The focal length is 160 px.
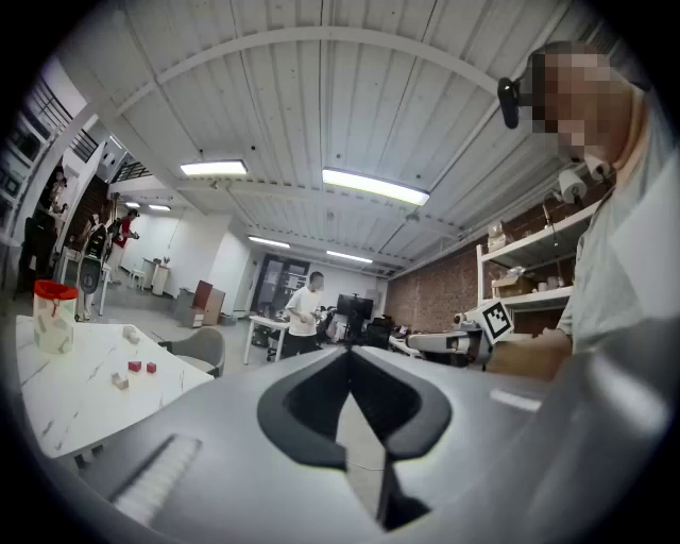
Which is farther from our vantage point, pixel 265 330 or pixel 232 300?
pixel 232 300

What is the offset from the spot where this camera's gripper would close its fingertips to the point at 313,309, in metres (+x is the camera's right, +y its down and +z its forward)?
(-0.403, 0.479, 1.946)

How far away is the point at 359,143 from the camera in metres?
1.516

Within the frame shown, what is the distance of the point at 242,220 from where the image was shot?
398.4cm

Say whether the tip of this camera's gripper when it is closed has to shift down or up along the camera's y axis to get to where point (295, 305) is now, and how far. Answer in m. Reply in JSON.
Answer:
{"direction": "down", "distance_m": 0.413}

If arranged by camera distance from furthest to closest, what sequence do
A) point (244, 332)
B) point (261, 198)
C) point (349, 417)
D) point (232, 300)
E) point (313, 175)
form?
point (232, 300) > point (244, 332) > point (261, 198) > point (313, 175) > point (349, 417)

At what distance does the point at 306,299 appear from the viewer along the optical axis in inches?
79.31

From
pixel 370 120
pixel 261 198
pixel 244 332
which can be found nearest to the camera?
pixel 370 120

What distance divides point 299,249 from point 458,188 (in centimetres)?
412.0

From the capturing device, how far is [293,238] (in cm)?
440.6

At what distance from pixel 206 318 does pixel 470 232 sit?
5584 millimetres

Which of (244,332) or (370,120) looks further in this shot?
(244,332)

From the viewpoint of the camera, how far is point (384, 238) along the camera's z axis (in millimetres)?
3601

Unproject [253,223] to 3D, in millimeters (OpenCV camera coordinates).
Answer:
(-2540, -1285, 4071)

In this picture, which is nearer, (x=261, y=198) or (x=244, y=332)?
(x=261, y=198)

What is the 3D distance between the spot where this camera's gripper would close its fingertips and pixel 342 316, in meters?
5.292

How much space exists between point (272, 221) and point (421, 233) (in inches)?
138.28

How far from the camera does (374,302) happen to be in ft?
16.821

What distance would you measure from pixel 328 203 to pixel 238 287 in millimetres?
4146

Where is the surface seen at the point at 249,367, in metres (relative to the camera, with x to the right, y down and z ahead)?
(-1.449, 1.498, 2.023)

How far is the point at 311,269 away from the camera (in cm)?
516.0

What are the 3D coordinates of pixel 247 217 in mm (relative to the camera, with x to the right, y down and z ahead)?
(-2504, -1349, 3679)

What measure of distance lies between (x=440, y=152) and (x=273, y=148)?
200.8 cm

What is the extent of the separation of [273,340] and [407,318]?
10.729ft

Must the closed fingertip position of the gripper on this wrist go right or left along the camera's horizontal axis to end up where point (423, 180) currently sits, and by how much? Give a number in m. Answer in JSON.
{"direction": "right", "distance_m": 1.009}

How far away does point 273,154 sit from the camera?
1799mm

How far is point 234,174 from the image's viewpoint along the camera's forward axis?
222.2 centimetres
